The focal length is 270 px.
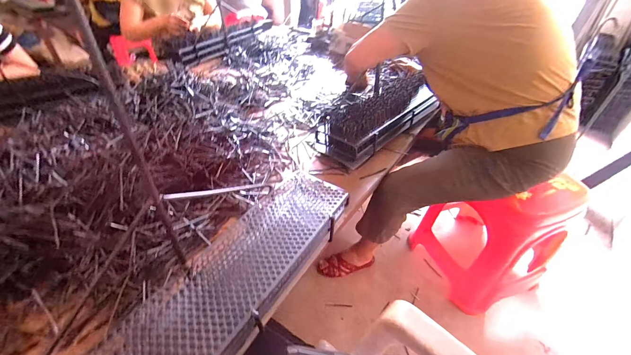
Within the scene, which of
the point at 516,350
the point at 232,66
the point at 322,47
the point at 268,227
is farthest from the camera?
the point at 322,47

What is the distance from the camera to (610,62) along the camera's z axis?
1.749 m

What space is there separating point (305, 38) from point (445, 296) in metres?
1.515

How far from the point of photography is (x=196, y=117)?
2.377 ft

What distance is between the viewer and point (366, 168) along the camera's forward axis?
2.652ft

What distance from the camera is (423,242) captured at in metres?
1.165

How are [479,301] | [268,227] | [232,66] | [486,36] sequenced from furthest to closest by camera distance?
[232,66] → [479,301] → [486,36] → [268,227]

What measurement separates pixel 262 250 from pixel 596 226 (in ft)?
5.748

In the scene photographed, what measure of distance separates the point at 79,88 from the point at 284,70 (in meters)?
0.800

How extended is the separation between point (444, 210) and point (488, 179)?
680 mm

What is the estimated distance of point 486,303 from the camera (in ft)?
3.150

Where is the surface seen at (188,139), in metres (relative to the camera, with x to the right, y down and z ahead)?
(-0.314, -0.095, 0.678)

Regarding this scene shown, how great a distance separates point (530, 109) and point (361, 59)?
1.553 ft

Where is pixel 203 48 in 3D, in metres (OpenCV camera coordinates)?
(-0.570, -0.652, 1.386)

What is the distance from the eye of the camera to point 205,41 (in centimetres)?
139.3

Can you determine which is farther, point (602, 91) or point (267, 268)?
point (602, 91)

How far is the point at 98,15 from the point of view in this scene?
180.7 centimetres

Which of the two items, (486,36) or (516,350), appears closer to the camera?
(486,36)

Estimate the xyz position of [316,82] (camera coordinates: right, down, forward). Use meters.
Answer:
(0.006, -0.447, 1.282)

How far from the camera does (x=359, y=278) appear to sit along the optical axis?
1127 mm

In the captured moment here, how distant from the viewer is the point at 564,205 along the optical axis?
0.791 metres

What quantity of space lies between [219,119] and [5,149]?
46.5 cm

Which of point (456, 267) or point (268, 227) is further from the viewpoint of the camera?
point (456, 267)
